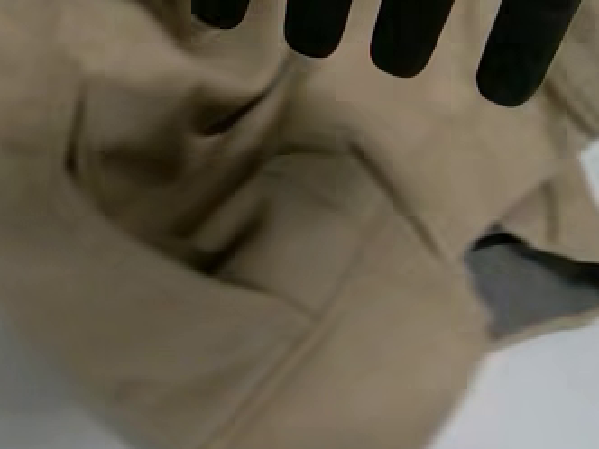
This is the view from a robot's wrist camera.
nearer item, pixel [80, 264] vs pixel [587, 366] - Pixel [80, 264]
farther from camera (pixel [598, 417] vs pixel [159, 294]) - Pixel [598, 417]
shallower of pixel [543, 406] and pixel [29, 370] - Pixel [29, 370]
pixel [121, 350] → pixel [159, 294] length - 0.018 meters
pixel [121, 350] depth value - 0.186 meters
